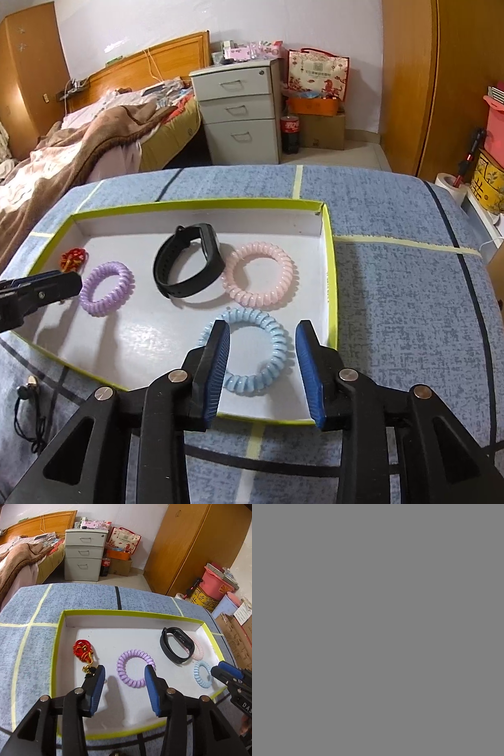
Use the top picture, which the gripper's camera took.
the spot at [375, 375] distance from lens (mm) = 119
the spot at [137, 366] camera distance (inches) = 5.6
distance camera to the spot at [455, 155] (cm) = 64.0
